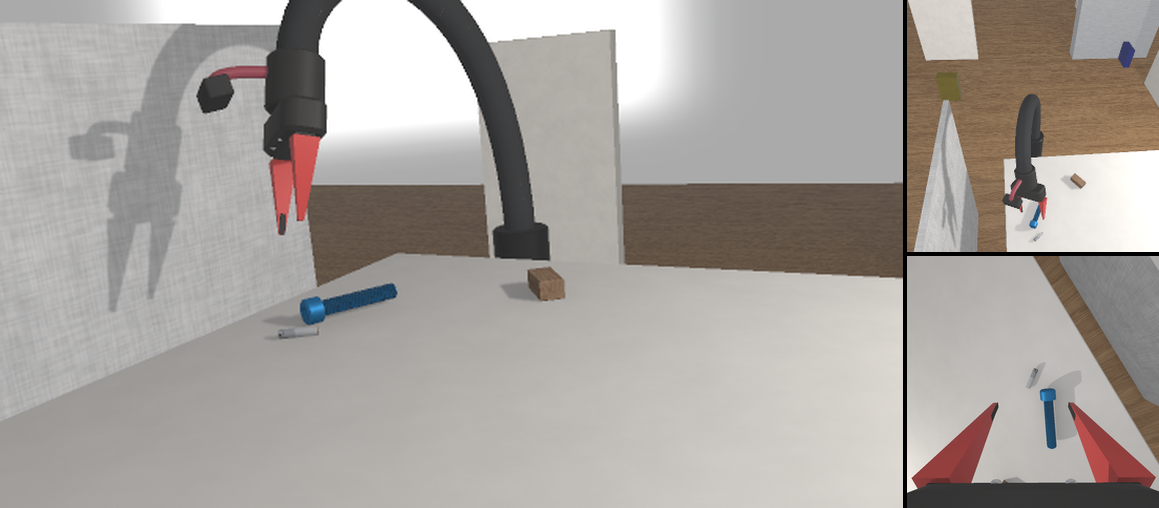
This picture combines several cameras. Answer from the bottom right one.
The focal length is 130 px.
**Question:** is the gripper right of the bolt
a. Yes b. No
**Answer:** b

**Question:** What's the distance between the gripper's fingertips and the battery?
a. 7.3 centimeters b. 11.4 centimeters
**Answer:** b

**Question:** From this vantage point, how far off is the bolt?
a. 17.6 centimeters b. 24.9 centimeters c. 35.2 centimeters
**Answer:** b

